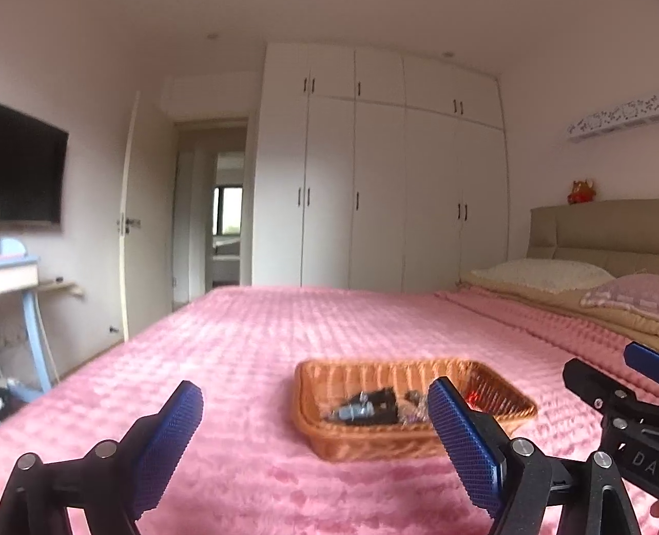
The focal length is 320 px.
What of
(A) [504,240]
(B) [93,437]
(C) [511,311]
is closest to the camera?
(B) [93,437]

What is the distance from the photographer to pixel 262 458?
280 mm

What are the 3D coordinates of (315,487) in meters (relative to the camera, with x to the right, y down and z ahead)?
(-0.011, 0.204, 0.243)

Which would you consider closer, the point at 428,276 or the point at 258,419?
the point at 258,419

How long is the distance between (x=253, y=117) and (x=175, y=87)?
3.045ft

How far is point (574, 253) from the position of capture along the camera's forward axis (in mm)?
1401

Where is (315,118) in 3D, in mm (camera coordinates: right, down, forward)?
(-95, -1117, 2180)

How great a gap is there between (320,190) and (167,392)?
1.972m

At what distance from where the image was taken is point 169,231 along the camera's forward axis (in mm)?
2849

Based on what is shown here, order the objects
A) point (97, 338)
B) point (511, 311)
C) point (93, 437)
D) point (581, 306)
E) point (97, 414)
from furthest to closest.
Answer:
1. point (97, 338)
2. point (511, 311)
3. point (581, 306)
4. point (97, 414)
5. point (93, 437)

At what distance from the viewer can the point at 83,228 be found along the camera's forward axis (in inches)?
60.60

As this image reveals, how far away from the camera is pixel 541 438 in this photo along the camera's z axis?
30.4 cm

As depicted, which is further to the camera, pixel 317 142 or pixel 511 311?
pixel 317 142

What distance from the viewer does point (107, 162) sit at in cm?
169.9

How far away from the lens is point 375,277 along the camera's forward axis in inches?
90.42

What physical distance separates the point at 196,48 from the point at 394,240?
240.5 cm

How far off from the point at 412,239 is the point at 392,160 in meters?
0.615

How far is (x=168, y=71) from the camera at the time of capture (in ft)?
7.735

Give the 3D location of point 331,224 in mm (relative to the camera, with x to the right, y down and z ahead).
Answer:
(17, -304, 2239)

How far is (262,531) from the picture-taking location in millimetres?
179

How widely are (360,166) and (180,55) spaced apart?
1.981 m

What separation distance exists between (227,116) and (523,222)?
2.710m

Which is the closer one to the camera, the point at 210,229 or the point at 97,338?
the point at 97,338
